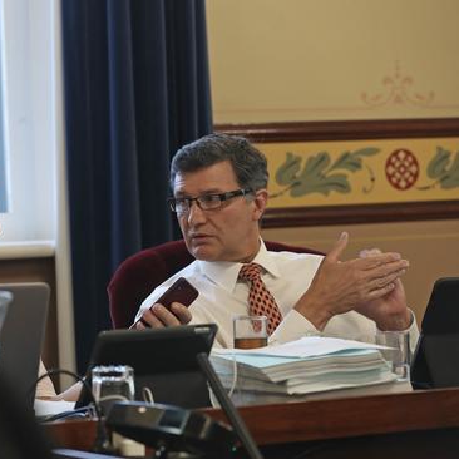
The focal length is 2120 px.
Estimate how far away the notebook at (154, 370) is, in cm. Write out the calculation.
Opposite edges: (76, 401), (211, 401)
Physical span ≈ 21.2 cm
Span in the image = 211 − 76 = 135 px
Depth = focal length × physical span ÷ span in the image = 2120 × 21.2 ÷ 135 = 332.9 cm
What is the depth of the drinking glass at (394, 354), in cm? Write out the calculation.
Opposite edges: (399, 330), (399, 380)
Physical span ≈ 9.2 cm
Span in the image = 380 − 330 = 50 px
Depth = focal length × physical span ÷ span in the image = 2120 × 9.2 ÷ 50 = 390.1 cm
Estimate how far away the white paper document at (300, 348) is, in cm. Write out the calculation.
Opposite edges: (212, 354), (390, 349)
Physical span ≈ 32.1 cm
Span in the image = √((390 − 212)² + (354 − 349)²) = 178 px
Depth = focal length × physical span ÷ span in the image = 2120 × 32.1 ÷ 178 = 382.3 cm
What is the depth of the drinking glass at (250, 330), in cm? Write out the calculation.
Opposite edges: (233, 333), (268, 333)
Physical span ≈ 6.8 cm
Span in the image = 268 − 233 = 35 px
Depth = focal length × physical span ÷ span in the image = 2120 × 6.8 ÷ 35 = 411.9 cm
